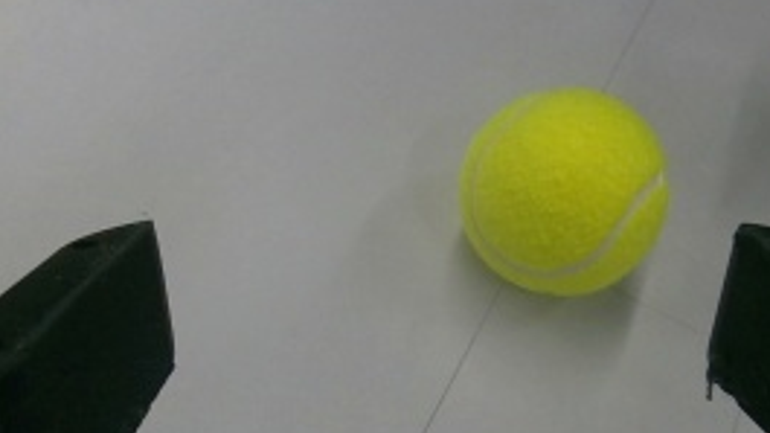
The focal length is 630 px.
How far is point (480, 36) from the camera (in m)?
0.291
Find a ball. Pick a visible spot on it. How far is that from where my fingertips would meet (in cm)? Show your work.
Where the fingertips would meet: pixel (429, 281), depth: about 10.8 cm
Ball: pixel (568, 190), depth: about 17.7 cm
Ahead = object depth - fingertip depth = 17.7 - 10.8 = 6.9 cm
Right of the fingertips: about 4.2 cm
Down from the fingertips: about -2.9 cm
Distance = sqrt(ahead^2 + right^2 + down^2) = sqrt(6.9^2 + 4.2^2 + (-2.9)^2) = 8.6 cm
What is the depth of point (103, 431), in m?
0.079
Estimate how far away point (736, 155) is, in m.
0.273
